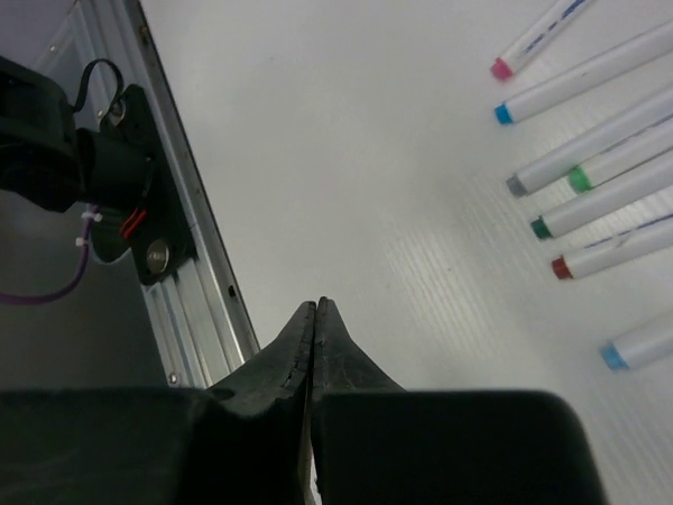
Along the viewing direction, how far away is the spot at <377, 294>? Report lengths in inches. 10.7 in
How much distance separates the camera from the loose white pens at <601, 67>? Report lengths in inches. 8.4 in
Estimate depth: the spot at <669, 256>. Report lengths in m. 0.195 m
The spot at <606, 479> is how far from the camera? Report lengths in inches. 7.9 in
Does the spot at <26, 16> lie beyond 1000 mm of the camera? no
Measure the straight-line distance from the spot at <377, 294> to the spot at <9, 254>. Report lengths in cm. 53.4 cm
